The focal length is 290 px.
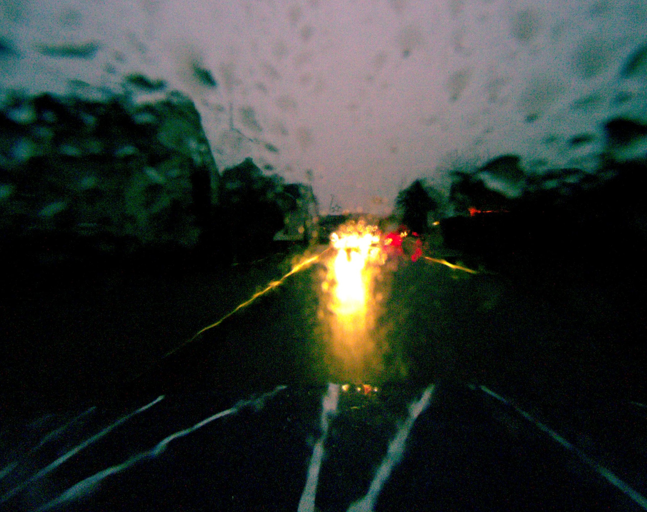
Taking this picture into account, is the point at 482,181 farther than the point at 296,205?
No

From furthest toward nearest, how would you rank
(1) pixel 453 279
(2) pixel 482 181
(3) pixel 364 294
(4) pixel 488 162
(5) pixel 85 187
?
(2) pixel 482 181, (4) pixel 488 162, (5) pixel 85 187, (1) pixel 453 279, (3) pixel 364 294

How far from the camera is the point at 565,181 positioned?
119ft

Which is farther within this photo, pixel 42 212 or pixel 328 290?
pixel 42 212

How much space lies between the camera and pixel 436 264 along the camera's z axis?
1686 cm

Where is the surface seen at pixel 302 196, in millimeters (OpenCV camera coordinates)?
(-3487, -10137, 49040)

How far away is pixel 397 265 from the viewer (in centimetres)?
1589

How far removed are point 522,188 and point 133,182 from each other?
41.7 meters

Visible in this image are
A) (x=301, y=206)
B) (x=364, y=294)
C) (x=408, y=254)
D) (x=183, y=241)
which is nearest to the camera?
(x=364, y=294)

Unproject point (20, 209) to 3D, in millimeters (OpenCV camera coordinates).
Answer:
(-13668, -2114, 13635)

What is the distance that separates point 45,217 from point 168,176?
5454 millimetres

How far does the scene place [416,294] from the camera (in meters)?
8.30

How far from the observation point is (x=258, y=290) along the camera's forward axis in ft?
30.9

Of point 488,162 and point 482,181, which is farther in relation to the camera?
point 482,181

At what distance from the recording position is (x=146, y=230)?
1438cm

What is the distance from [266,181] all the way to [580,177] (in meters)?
41.8

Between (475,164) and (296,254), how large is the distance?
23.4m

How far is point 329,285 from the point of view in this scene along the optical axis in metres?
10.0

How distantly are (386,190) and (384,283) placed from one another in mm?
34562

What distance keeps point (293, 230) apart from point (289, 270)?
115 feet

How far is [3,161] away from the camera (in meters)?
13.4

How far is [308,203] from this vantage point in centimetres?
5084

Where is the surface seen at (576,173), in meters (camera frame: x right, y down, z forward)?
(35.99, -11.60, 38.92)
